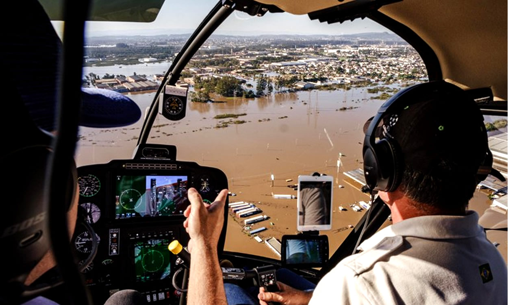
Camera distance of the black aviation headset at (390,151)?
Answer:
882 mm
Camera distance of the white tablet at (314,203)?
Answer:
1626 mm
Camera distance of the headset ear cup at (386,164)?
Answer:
880 mm
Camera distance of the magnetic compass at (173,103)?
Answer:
1747 mm
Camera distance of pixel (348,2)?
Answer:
1347 mm
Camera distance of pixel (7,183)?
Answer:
510 mm
